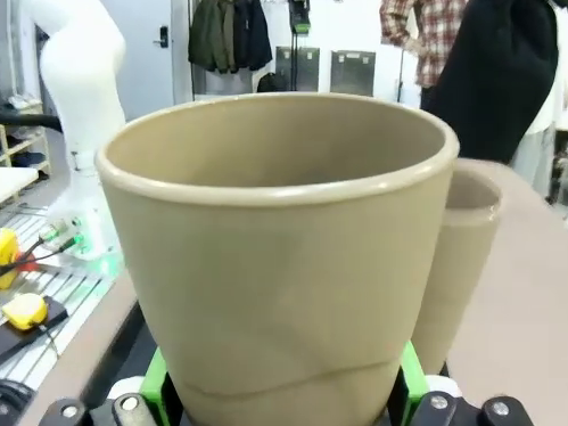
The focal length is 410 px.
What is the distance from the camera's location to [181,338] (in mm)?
80

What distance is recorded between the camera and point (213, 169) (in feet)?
0.43

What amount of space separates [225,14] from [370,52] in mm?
1435

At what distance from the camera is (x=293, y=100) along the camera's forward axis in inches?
5.06

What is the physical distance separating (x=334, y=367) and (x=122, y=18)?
4344mm

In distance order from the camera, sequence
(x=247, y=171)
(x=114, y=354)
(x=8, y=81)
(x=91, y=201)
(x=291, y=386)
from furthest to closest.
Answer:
1. (x=8, y=81)
2. (x=91, y=201)
3. (x=114, y=354)
4. (x=247, y=171)
5. (x=291, y=386)

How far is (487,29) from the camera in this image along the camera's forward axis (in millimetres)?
1273

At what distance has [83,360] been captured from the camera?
29.5 centimetres

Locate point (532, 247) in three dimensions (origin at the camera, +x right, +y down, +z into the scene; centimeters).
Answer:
(29.3, 3.8, 42.9)

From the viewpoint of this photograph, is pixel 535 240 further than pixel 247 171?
Yes

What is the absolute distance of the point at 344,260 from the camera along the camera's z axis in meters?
0.07

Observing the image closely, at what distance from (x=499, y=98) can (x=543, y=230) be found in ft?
3.41

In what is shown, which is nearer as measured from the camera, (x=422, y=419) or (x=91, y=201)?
(x=422, y=419)

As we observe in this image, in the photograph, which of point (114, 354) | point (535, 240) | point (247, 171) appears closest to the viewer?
point (247, 171)

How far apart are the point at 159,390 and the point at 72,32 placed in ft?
1.76

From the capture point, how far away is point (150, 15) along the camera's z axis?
139.21 inches

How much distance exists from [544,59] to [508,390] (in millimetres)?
1452

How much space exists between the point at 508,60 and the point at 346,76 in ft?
9.30

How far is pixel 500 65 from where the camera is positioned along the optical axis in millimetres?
1273

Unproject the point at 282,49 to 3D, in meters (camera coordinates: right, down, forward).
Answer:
(0.000, -1.636, 3.947)

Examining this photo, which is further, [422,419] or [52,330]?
[52,330]

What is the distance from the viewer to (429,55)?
6.056 ft

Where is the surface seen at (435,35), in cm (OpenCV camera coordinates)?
(73.9, -85.8, 180.5)
